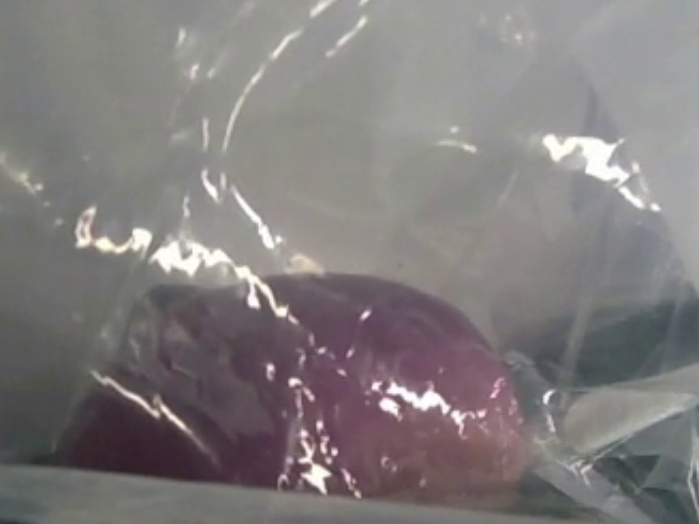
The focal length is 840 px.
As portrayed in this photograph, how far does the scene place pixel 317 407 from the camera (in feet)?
0.335

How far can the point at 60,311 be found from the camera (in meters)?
0.111

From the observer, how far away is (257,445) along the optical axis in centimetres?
9.9

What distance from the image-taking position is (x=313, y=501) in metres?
0.098

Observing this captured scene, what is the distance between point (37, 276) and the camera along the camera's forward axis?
0.365 feet

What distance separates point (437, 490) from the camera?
0.108m

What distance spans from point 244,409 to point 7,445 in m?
0.035

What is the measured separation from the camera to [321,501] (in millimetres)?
99

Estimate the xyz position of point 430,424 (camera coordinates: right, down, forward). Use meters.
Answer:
(0.010, 0.021, 0.108)

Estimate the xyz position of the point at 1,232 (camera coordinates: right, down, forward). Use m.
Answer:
(-0.047, -0.004, 0.110)

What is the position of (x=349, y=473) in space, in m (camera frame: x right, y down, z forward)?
(0.000, 0.026, 0.102)

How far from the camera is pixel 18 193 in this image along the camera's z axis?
0.367 ft

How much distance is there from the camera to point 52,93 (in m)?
0.117
